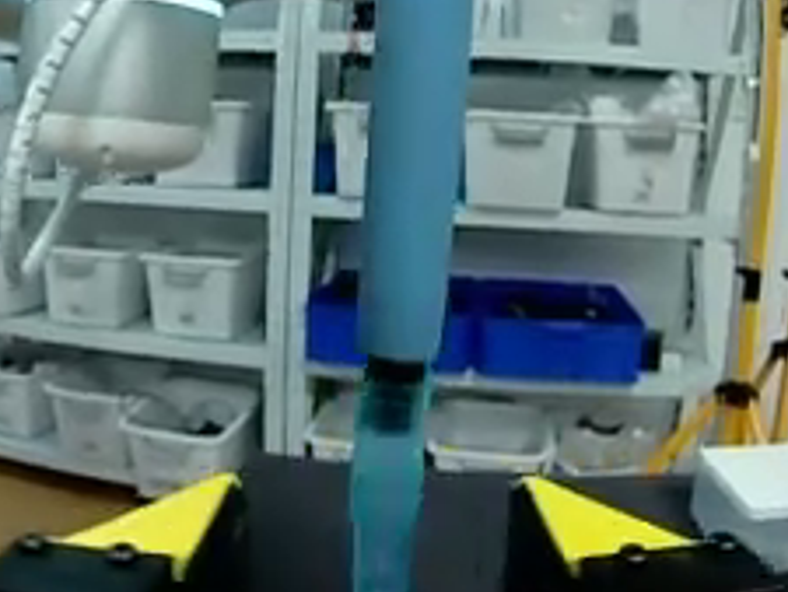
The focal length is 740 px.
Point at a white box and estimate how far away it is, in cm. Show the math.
Location: (208, 292)
Edges: (203, 246), (203, 338)
Size in the image = 338 - 246 = 92 px
Real size ≈ 25.3 cm
Depth = focal length * real size / size in the image = 740 * 25.3 / 92 = 203.5 cm
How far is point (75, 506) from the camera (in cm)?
193.2
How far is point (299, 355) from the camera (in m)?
1.908
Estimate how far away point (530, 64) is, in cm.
205.7
